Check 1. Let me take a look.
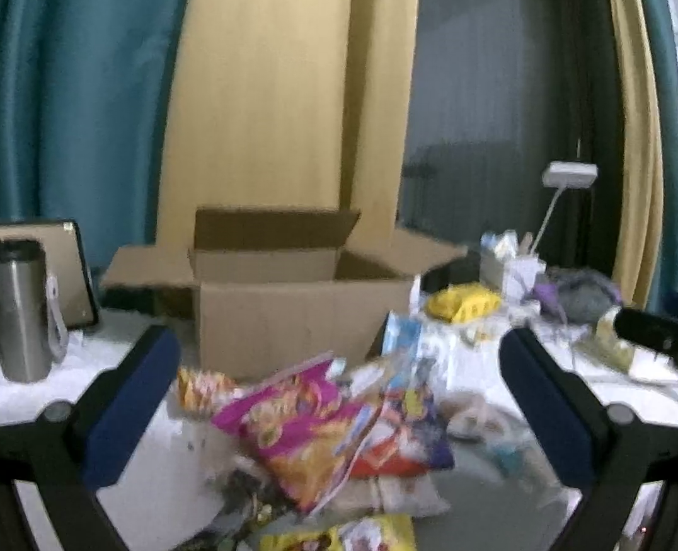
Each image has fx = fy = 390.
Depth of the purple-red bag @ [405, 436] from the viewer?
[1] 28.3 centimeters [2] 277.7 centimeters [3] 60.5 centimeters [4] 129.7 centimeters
1
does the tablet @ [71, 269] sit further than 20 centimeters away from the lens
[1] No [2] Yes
2
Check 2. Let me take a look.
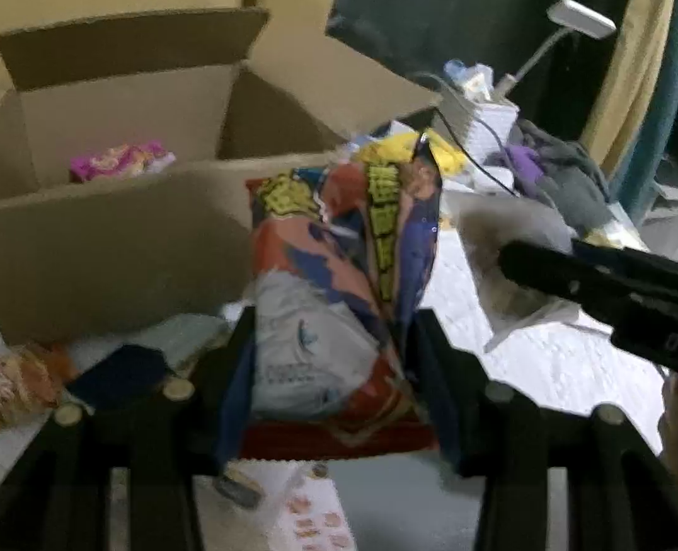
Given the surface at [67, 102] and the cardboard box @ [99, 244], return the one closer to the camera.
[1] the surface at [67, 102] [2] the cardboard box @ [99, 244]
2
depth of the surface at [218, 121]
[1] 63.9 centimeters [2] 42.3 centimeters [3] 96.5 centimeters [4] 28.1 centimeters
2
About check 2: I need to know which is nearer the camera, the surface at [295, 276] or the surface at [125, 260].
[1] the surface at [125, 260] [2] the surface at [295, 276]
2
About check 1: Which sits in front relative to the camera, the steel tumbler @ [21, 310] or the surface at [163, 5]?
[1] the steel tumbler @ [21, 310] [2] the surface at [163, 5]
1
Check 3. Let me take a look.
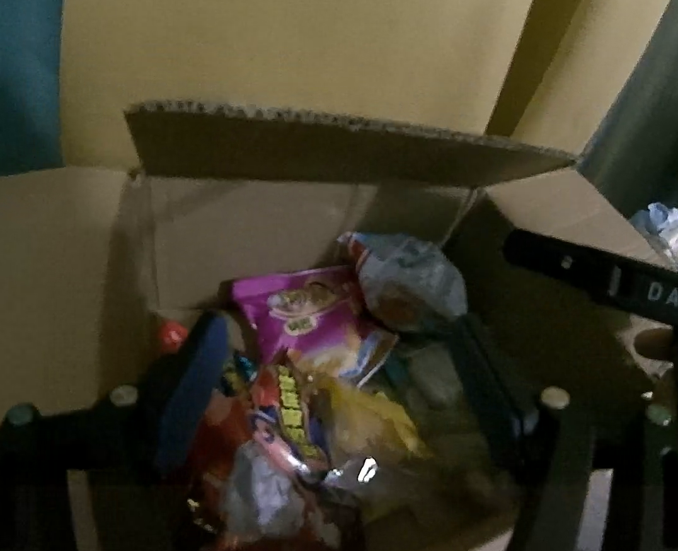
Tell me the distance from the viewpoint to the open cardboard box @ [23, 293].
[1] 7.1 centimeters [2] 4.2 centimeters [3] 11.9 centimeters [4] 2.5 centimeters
3
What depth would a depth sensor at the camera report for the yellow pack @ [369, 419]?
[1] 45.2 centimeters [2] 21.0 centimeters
2
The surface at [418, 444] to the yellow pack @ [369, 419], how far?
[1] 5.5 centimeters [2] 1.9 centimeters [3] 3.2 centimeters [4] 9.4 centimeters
3
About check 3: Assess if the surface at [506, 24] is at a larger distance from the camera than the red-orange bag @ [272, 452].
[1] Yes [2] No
1
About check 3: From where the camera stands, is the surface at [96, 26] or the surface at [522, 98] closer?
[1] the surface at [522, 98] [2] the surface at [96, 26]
2
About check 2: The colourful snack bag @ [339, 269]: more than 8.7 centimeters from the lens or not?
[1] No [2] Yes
2
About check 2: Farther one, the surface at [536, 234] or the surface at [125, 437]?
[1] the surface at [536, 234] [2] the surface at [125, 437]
1
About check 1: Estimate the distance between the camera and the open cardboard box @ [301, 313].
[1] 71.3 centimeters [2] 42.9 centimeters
2
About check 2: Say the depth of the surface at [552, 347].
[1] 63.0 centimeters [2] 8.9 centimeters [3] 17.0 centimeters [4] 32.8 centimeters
4
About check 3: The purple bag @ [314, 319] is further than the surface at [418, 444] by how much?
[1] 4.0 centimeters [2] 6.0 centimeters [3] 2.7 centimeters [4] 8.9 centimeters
2
